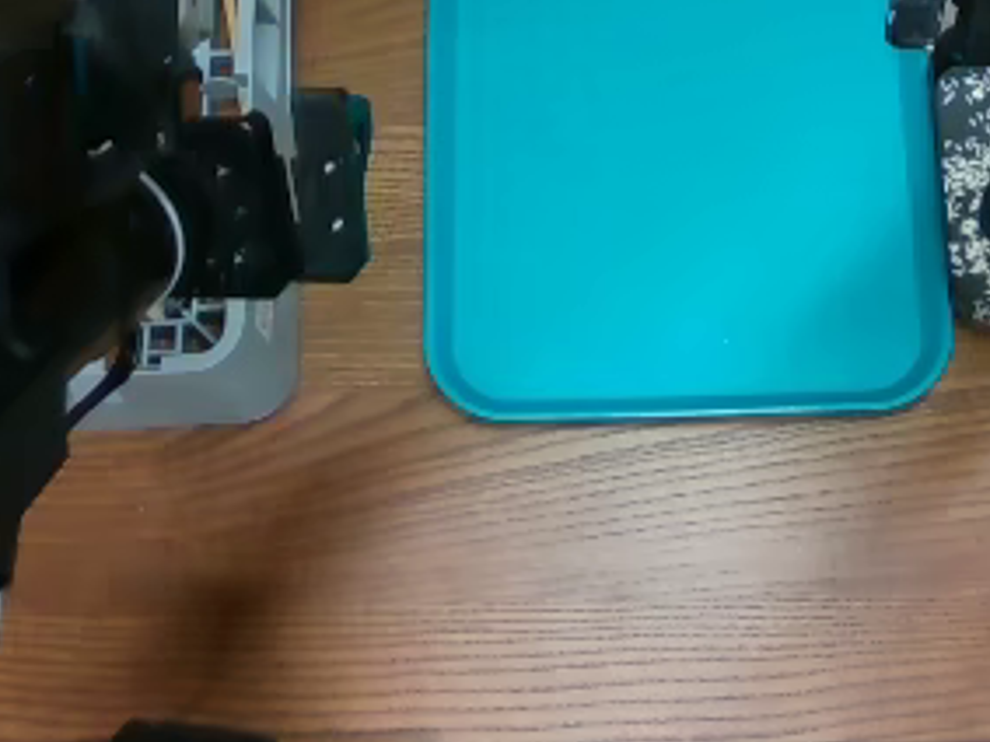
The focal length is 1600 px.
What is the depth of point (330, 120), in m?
0.538
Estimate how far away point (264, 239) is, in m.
0.529
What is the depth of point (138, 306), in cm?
49.2
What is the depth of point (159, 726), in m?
0.712
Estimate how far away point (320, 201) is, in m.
0.542
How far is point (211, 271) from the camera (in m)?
0.537
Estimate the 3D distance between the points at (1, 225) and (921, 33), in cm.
35.3
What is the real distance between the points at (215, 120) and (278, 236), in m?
0.044
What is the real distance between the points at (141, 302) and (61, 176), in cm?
7.2
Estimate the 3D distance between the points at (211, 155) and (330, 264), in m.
0.058
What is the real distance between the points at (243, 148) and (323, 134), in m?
0.032
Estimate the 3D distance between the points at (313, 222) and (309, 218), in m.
0.002
